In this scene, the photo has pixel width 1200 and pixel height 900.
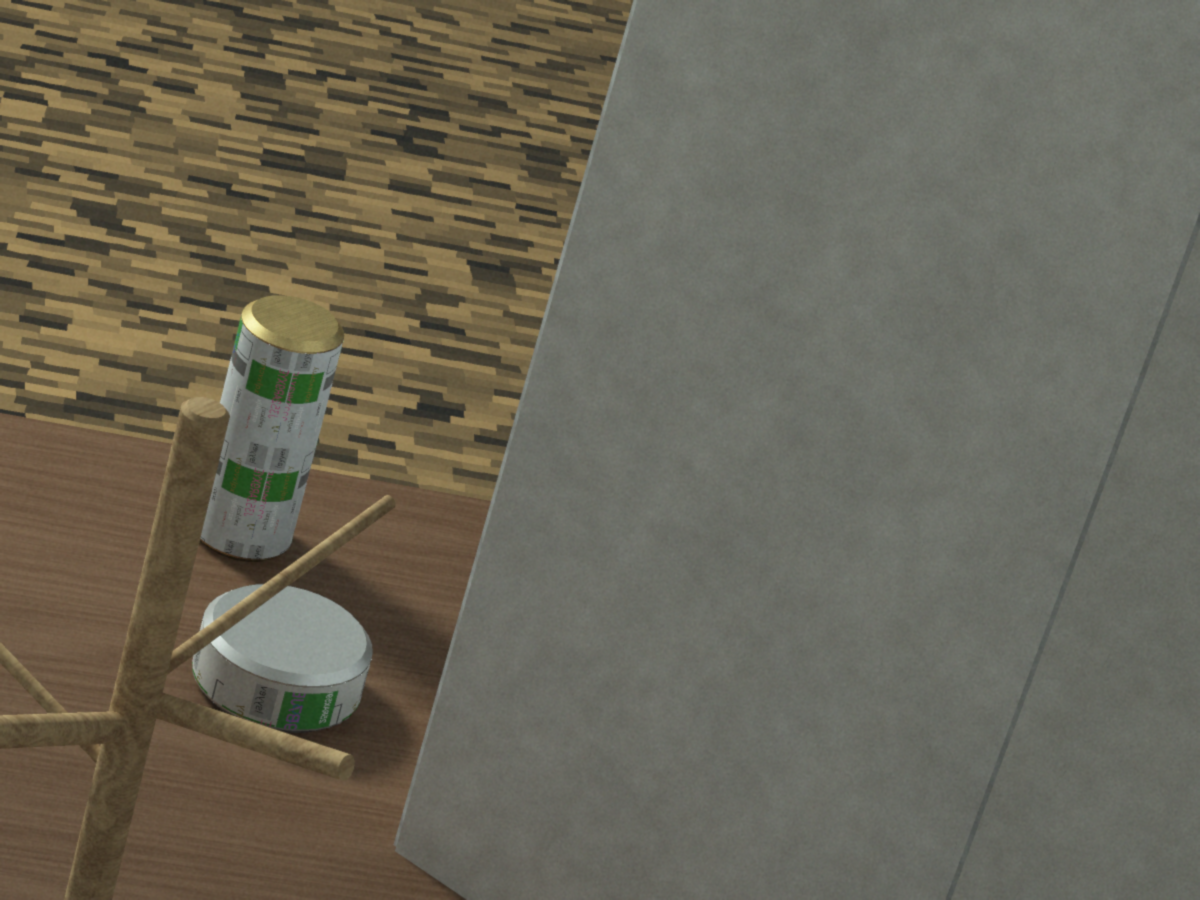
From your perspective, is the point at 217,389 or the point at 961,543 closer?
the point at 961,543

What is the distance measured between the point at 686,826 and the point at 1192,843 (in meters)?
0.245

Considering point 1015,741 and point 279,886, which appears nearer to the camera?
point 1015,741

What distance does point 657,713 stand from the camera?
1790 millimetres

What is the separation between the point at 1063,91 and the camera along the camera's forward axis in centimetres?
158.3

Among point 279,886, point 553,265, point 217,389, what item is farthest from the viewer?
point 553,265

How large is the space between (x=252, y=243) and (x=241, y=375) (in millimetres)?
2191

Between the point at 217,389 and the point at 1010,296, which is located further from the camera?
the point at 217,389

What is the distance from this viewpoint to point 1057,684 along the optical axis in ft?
5.423

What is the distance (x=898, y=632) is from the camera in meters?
1.701

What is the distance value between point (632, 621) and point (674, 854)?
109mm

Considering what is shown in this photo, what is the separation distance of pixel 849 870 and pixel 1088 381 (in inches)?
10.45

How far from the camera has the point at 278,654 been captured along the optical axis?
6.431ft

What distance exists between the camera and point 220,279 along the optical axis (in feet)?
13.557

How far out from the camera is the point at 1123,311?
159.4 cm

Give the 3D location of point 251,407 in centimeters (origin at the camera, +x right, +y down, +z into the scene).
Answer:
(-17.6, -2.1, 204.3)

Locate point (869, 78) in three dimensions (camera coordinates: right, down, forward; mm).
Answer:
(109, -150, 1634)

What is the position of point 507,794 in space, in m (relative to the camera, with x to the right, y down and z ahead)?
(-0.042, 0.158, 1.855)

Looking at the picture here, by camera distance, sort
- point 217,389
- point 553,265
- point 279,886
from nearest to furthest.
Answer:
point 279,886 < point 217,389 < point 553,265

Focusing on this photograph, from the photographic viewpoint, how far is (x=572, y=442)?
1.776 m

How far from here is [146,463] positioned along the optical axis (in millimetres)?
2149

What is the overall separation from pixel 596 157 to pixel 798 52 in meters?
0.118

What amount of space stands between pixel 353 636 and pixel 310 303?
183mm
